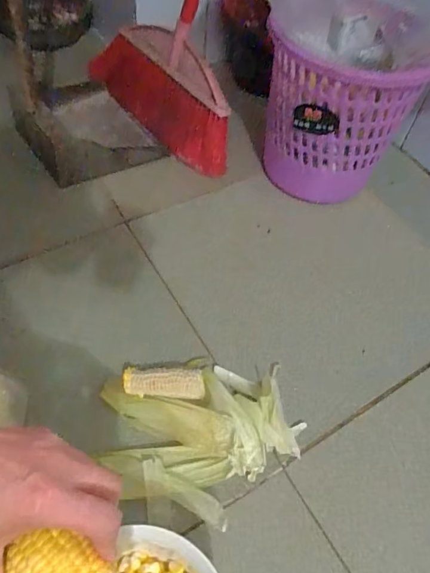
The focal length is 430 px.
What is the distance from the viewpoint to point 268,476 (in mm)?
455

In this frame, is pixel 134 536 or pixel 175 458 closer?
pixel 134 536

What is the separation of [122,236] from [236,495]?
38.5cm

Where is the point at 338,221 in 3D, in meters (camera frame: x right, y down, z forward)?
(0.190, -0.101, 0.655)

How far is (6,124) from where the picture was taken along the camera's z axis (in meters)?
0.696

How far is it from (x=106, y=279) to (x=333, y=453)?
36.2 centimetres

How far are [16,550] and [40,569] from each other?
0.021 metres

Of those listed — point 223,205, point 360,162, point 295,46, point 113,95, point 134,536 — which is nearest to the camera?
point 134,536

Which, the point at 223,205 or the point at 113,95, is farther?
the point at 113,95

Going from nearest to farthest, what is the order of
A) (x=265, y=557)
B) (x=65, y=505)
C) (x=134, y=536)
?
(x=65, y=505) → (x=134, y=536) → (x=265, y=557)

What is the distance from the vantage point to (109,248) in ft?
2.034

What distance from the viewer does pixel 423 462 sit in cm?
48.1

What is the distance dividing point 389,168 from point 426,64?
11.60 inches

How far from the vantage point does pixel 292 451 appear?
18.42 inches

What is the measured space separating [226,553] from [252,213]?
0.459 m

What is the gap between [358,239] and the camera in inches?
25.03

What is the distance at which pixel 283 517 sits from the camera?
1.435ft

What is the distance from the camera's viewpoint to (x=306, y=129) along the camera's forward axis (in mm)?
582

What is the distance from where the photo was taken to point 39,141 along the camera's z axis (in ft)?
2.242

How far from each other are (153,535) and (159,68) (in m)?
0.688

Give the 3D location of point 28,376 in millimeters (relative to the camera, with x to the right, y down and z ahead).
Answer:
(-213, 103, 486)

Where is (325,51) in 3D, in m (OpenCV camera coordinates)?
(0.129, -0.275, 0.496)

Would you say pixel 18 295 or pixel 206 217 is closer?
pixel 18 295
